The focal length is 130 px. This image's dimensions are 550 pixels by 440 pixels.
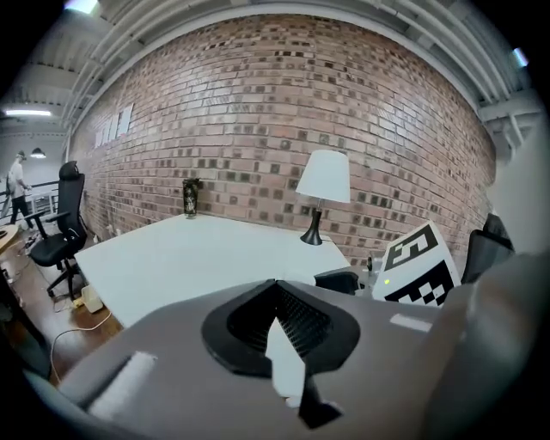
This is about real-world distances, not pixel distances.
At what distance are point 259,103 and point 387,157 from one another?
2.410ft

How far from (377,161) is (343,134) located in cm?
23.1

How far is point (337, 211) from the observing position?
0.626 meters

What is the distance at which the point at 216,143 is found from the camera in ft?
1.979

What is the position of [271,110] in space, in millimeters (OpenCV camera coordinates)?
(-16, -545, 540)

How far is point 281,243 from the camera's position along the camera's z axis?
0.499m

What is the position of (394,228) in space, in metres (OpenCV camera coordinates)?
(0.706, 0.057, 0.612)

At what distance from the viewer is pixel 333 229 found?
2.127ft

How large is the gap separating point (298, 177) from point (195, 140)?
2.033 feet

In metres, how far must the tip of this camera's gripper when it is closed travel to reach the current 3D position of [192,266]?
0.288

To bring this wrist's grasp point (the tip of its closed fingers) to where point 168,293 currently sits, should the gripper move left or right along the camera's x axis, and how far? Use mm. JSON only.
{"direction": "left", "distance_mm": 218}

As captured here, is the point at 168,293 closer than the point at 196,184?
Yes

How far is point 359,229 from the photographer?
634 millimetres

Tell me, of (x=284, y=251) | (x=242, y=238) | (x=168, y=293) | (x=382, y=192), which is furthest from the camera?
(x=382, y=192)

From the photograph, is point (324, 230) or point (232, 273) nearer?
point (232, 273)

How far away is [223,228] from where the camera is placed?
55.6 centimetres

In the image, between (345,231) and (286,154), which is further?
(345,231)

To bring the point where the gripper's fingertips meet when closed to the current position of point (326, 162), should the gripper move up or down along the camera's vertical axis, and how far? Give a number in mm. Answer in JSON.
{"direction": "up", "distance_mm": 246}

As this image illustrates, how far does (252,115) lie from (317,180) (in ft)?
1.613

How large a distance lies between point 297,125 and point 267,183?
325 millimetres

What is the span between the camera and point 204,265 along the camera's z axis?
303mm

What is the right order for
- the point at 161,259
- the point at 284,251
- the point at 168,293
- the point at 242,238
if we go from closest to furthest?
1. the point at 168,293
2. the point at 161,259
3. the point at 284,251
4. the point at 242,238

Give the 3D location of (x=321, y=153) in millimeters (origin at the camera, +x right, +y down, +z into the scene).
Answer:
(164, -231, 415)

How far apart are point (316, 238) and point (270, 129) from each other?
56.4 centimetres

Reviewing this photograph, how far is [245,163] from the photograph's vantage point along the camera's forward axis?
0.615 metres

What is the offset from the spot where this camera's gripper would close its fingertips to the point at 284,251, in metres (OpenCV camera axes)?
(0.026, 0.062, 0.337)

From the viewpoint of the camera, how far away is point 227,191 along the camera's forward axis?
0.655 metres
